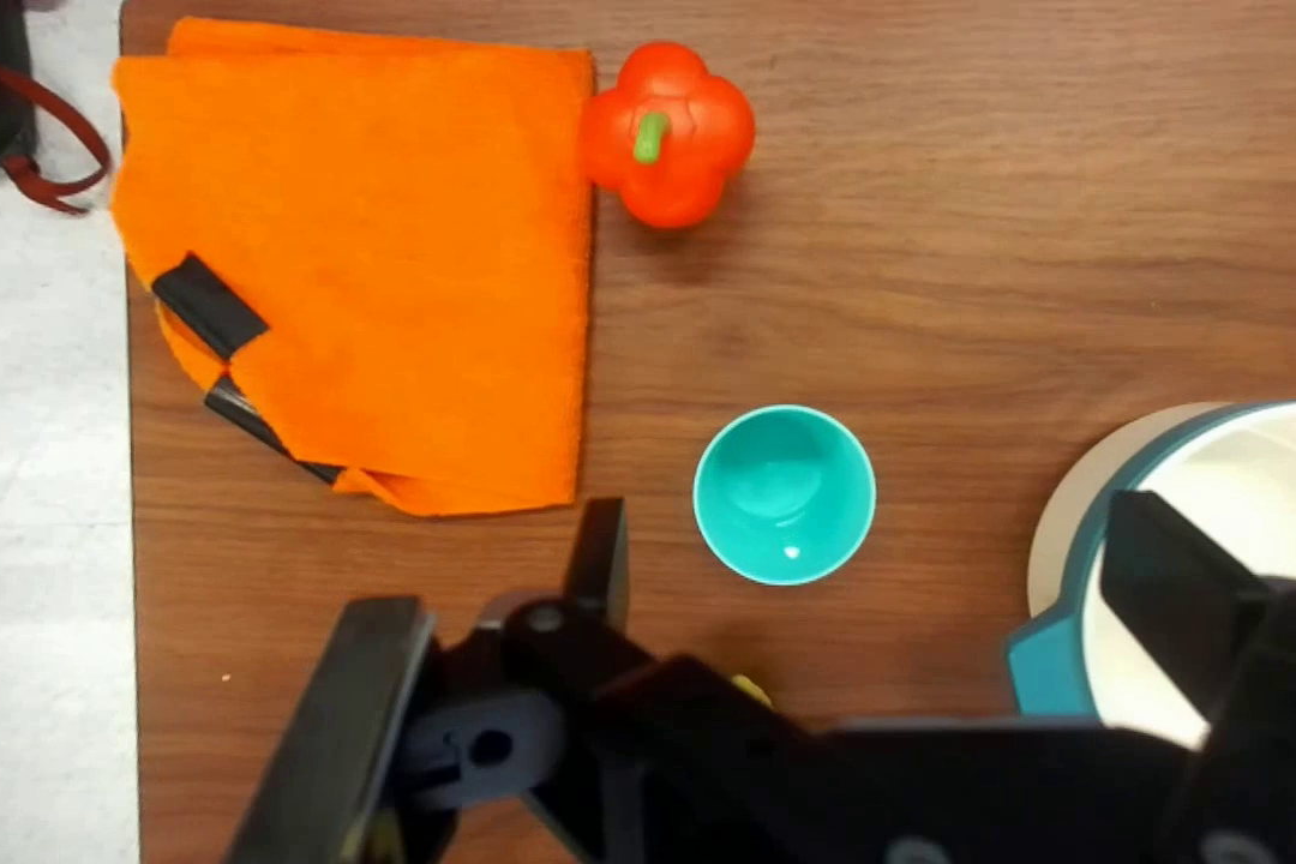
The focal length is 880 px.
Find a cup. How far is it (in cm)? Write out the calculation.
Location: (785, 496)
Opposite edges: (693, 495), (876, 495)
Apparent span = 876 - 693 = 183 px
Actual span ~ 6.1 cm
Distance from the camera = focal length * actual span / apparent span = 880 * 6.1 / 183 = 29.3 cm
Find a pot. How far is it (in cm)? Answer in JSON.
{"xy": [1059, 545], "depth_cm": 28.1}
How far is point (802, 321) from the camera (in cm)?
30.8
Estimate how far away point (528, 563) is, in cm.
31.9
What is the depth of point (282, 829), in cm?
8.0
